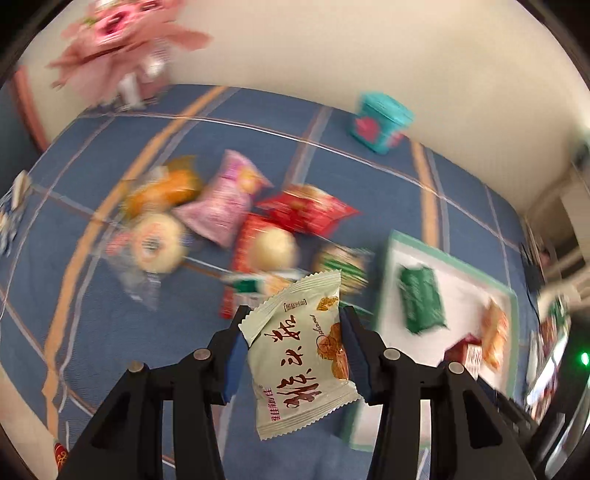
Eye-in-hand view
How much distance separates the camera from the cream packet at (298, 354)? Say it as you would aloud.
ten centimetres

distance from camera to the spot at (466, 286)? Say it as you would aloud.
twenty-seven centimetres

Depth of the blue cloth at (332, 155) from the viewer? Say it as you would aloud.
thirty-two centimetres

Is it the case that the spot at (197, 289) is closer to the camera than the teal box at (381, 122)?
yes

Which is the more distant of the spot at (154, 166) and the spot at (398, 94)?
the spot at (398, 94)

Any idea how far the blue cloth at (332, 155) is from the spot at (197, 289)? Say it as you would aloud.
twenty-six centimetres

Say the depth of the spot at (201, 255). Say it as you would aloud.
twenty-two centimetres

